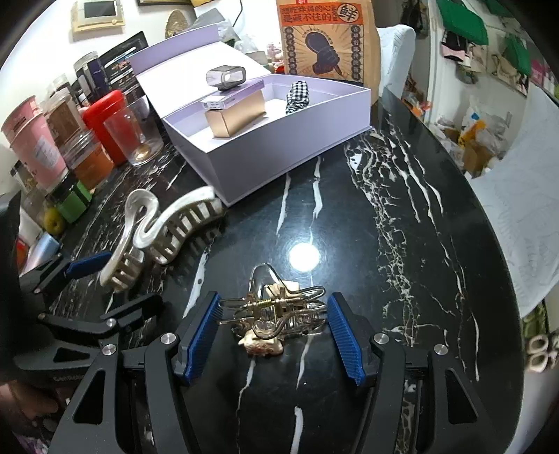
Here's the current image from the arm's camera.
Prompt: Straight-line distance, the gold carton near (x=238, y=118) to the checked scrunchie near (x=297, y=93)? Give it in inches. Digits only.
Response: 4.2

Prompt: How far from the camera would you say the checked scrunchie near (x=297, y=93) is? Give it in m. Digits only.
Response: 0.206

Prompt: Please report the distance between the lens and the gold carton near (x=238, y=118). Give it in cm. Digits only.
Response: 27.5

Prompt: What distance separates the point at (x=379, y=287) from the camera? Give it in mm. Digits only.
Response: 126

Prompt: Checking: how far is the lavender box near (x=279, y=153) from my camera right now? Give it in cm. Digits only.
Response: 19.1

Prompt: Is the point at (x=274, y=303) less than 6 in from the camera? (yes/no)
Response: Yes.

